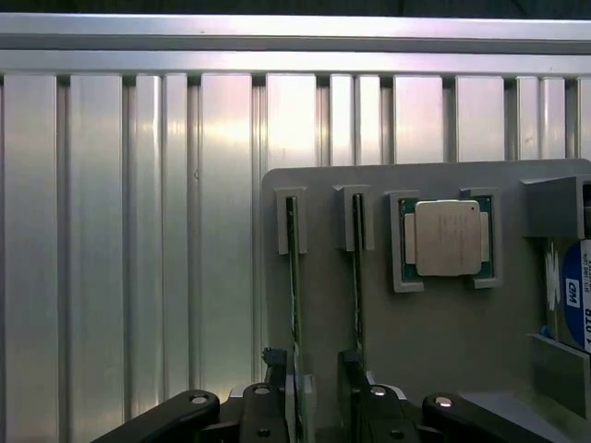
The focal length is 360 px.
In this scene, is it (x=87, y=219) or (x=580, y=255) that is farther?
(x=87, y=219)

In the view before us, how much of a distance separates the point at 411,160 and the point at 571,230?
92 mm

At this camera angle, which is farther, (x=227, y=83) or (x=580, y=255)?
(x=227, y=83)

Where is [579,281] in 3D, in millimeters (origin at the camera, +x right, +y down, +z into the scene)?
(151, 29, 191)

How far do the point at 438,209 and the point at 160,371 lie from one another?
7.55 inches

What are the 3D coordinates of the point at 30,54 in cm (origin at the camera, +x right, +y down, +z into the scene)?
(-16.2, -10.5, 22.0)

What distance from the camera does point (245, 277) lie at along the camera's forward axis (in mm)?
224

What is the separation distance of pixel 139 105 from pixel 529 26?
25.2cm

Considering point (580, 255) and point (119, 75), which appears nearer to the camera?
point (580, 255)

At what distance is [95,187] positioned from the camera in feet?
0.727

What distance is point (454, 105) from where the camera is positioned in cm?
23.0

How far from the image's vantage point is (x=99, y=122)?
222 mm

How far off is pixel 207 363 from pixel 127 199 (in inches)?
4.40

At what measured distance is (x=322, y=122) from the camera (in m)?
0.229

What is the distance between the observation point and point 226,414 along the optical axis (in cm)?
9.4

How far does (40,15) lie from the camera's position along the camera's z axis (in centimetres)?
22.0

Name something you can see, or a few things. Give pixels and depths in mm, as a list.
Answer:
- hard drive (574, 294): 195 mm
- ram (296, 278): 196 mm
- processor chip (449, 238): 206 mm

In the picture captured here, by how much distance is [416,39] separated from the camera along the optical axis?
9.03 inches
